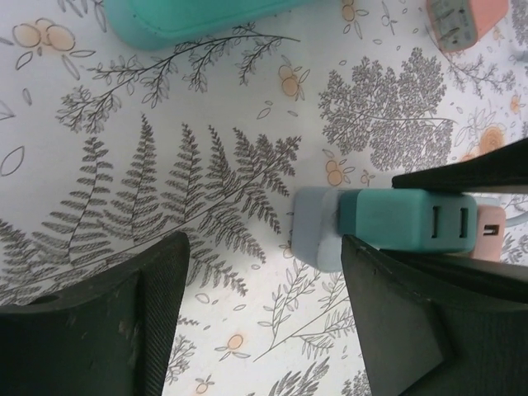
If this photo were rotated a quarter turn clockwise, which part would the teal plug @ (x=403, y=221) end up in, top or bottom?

Bottom

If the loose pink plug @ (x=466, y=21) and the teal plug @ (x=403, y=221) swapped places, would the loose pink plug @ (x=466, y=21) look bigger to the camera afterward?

Yes

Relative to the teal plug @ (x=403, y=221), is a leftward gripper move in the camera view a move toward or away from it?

Away from

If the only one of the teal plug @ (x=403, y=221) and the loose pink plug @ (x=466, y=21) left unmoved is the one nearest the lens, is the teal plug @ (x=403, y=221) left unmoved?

Yes

